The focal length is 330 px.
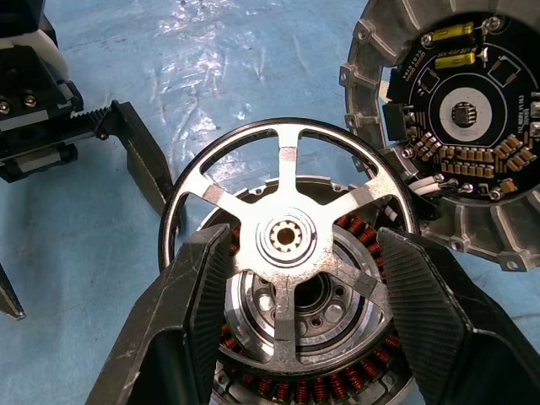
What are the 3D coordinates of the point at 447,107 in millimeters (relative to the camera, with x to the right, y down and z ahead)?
(56, -30, 102)

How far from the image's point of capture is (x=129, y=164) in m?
0.176

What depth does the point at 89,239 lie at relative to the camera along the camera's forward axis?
18.0cm

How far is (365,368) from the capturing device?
0.103 m

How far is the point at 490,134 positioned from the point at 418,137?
0.023 m

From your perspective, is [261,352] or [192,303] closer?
[192,303]

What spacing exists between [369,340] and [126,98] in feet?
0.755

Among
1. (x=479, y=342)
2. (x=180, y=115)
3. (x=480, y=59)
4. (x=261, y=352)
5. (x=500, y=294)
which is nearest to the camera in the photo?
(x=479, y=342)

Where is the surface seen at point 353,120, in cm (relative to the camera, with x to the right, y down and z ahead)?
(3.2, -3.1, 12.3)

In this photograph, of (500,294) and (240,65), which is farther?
(240,65)

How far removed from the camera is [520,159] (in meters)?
0.089

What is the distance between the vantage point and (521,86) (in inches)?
3.30

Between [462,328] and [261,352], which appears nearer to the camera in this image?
[462,328]

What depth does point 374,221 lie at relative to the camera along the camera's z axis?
0.419ft

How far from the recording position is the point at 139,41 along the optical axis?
0.284 m

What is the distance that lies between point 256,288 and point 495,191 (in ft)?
0.265

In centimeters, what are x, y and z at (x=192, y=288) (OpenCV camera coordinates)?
(-1.5, 1.7, 6.8)

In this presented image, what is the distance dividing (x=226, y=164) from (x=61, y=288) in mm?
108

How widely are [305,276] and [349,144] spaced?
0.156 feet

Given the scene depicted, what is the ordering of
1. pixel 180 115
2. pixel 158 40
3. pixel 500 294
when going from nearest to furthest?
1. pixel 500 294
2. pixel 180 115
3. pixel 158 40

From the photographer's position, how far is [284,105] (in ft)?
0.741

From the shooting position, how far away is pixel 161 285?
0.070m

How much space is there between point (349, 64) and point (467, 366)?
0.096 meters
